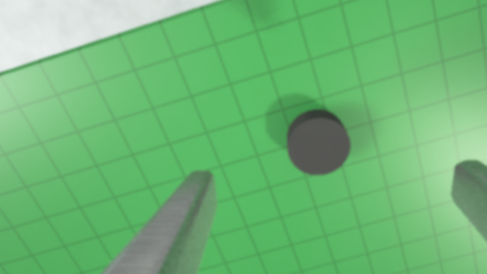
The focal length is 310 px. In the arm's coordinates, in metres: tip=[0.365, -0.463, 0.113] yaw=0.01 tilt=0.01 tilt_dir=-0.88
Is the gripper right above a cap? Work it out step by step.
Cap: at (317, 142)
Spot straight below the gripper: (315, 118)
Offset right in the image ≈ 0.001 m
Offset up in the image ≈ -0.012 m
Image right, in the arm's axes = (cos(yaw), sin(yaw)) = (cos(0.01), sin(0.01)) = (1.000, 0.010)
Image up, in the arm's axes = (-sin(yaw), cos(yaw)) = (-0.010, 1.000)
Move = offset right · image right + offset up · image up = 0.001 · (1.000, 0.010) + (-0.012) · (-0.010, 1.000) = (0.001, -0.012) m
New position = tip + move = (0.365, -0.463) + (0.001, -0.012) = (0.366, -0.475) m
Distance to move = √(0.001² + (-0.012)²) = 0.012 m
Lined up (within 0.02 m)? 0.012 < 0.02, so yes
